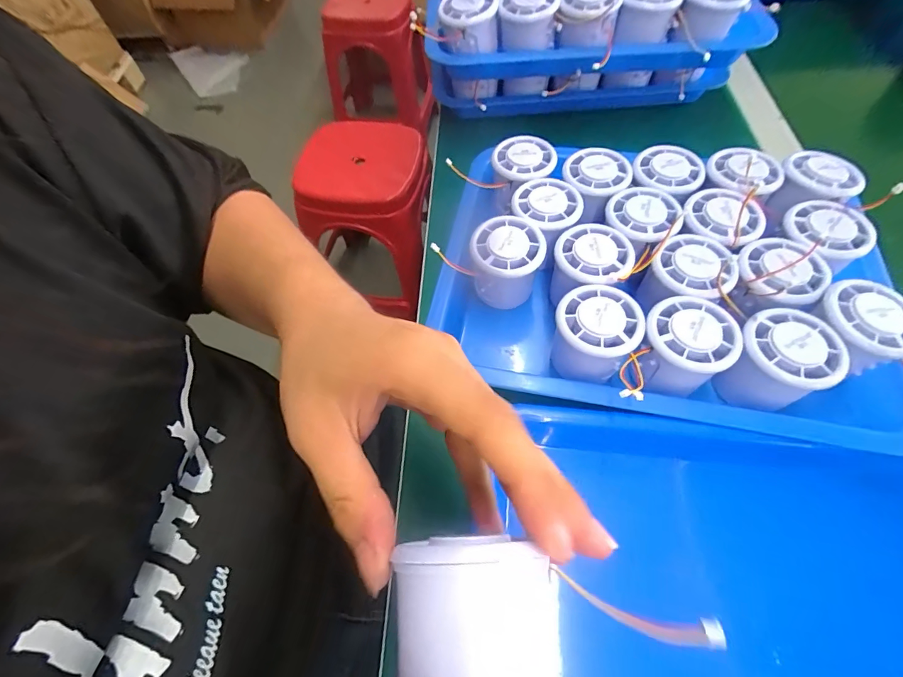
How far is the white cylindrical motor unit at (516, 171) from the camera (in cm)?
37.8
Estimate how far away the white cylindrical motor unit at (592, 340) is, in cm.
29.1
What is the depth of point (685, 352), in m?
0.257
